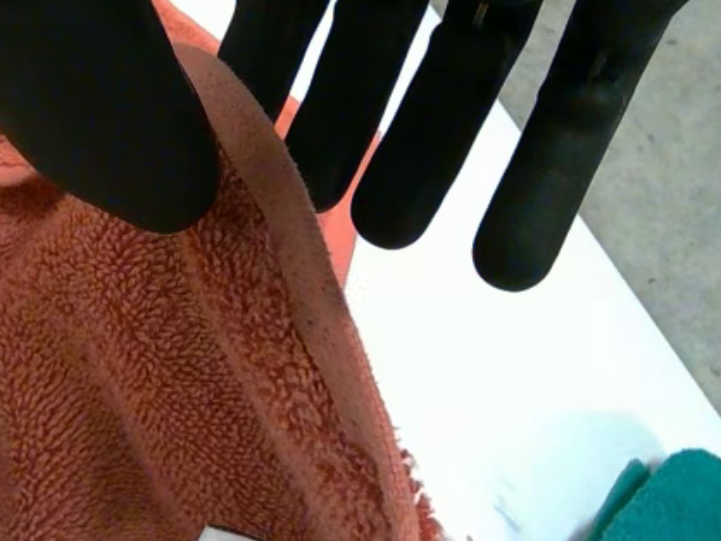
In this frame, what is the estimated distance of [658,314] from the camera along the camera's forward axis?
2.057 feet

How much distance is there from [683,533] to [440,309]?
0.480 feet

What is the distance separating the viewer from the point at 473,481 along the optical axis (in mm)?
294

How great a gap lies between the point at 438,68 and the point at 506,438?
0.784ft

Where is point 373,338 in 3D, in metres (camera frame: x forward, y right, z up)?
(0.298, 0.005, -0.030)

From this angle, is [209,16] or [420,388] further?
[209,16]

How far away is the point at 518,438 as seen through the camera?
1.112 feet

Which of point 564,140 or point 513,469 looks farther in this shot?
point 513,469

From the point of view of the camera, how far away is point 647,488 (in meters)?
0.344

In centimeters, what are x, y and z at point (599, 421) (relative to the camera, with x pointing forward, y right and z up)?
(41.8, 14.2, -9.0)

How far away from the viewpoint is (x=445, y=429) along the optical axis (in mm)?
300

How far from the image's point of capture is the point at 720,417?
0.615 metres

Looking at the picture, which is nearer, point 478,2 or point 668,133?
point 478,2

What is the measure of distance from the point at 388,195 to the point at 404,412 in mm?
172

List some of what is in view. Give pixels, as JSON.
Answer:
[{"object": "towel", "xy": [106, 429]}]

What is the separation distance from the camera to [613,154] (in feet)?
2.021

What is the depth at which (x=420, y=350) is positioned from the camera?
32.0 cm

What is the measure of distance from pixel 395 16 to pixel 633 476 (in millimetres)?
342
